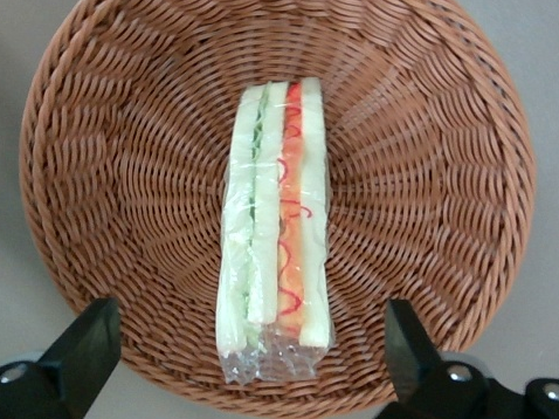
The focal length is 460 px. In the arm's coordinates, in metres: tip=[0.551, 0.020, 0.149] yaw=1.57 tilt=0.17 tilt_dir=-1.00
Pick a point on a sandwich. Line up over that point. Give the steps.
Sandwich: at (271, 231)
Going straight down, the gripper lands at: (274, 255)
Gap right in the image ≈ -0.003 m
Gap up in the image ≈ 0.007 m
Image right, in the arm's axes = (cos(yaw), sin(yaw)) = (cos(1.57), sin(1.57)) = (0.001, 1.000)
Image up, in the arm's axes = (-sin(yaw), cos(yaw)) = (-1.000, 0.001)
Move = gap right × image right + gap up × image up = -0.003 × (0.001, 1.000) + 0.007 × (-1.000, 0.001) = (-0.007, -0.003) m
New position = tip + move = (0.551, 0.020) + (-0.007, -0.003) = (0.544, 0.017) m
Distance to move = √((-0.007)² + (-0.003)²) = 0.008 m
Lined up already (within 0.02 m)? 0.008 < 0.02, so yes
